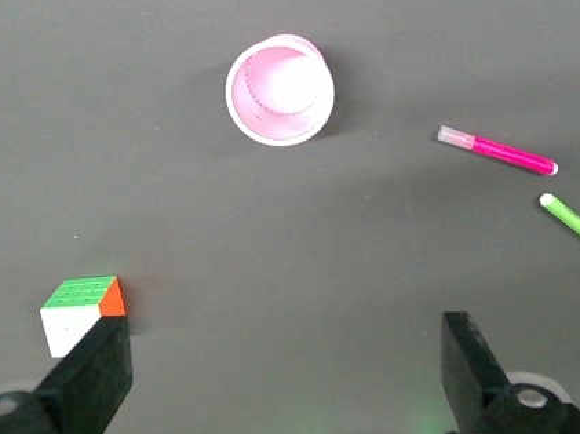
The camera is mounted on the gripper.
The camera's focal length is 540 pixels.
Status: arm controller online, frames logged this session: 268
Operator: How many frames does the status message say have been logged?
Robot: The status message says 268 frames have been logged.
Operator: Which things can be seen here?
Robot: There is a pink cup, a puzzle cube, a pink pen, a green pen and two black gripper fingers.
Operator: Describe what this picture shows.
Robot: A view past two black gripper fingers shows a pink cup, a puzzle cube and two marker-like pens spread out on a grey surface.
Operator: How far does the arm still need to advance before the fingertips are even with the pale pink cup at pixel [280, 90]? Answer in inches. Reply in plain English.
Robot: The pale pink cup at pixel [280, 90] lies ahead of the gripper tips, along the gripper axis, by 15 inches.
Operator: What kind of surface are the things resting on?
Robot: A plain dark grey surface.
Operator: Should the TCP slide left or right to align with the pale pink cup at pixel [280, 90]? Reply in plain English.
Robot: In the photo, the pale pink cup at pixel [280, 90] is found to the left of the gripper.
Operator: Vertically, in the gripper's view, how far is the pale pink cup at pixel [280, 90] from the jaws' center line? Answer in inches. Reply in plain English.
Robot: Measured in the wrist cam image, the pale pink cup at pixel [280, 90]'s vertical distance from the end effector's aim line is 3 inches up.
